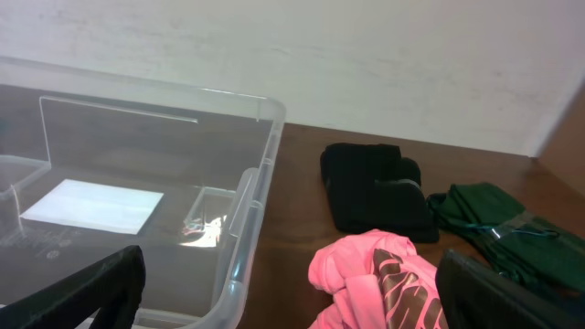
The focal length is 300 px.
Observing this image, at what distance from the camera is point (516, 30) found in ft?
1.701

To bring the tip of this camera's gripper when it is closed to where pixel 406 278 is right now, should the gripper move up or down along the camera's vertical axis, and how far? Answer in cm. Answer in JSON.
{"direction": "down", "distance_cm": 6.2}

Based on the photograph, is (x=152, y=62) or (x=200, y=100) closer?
(x=200, y=100)

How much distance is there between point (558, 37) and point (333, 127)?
1.402 feet

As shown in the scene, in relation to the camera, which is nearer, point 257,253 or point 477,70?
point 257,253

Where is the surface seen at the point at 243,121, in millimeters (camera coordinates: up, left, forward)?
(49, 53, 342)

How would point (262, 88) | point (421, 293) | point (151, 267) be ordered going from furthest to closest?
point (262, 88)
point (151, 267)
point (421, 293)

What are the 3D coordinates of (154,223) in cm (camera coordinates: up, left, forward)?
(-6.6, 15.0, 32.5)

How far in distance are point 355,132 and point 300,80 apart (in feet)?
0.519

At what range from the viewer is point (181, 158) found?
370 millimetres

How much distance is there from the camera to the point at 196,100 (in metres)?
0.335

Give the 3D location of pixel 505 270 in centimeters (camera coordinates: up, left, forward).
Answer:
(-11.6, -23.5, 31.9)

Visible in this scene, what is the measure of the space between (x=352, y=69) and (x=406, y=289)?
42.1cm

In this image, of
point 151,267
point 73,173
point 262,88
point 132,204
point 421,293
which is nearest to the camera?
point 421,293

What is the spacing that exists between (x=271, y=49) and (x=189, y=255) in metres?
0.391

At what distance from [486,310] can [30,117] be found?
46.7cm

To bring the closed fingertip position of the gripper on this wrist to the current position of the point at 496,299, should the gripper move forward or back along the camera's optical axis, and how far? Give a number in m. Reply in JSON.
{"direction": "back", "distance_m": 0.026}

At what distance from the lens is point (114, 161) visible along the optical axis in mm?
377

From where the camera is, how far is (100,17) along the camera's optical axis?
518 mm

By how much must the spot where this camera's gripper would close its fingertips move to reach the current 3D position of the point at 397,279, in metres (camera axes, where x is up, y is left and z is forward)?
(-0.061, -0.088, 0.148)

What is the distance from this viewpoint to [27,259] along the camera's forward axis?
0.265 m

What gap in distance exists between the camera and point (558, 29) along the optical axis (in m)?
0.518

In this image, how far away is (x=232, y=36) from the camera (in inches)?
20.79

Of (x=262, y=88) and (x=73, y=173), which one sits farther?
(x=262, y=88)

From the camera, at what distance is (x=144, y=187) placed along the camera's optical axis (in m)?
0.371

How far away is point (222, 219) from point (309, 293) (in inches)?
5.16

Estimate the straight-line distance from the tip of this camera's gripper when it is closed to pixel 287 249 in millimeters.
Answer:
237
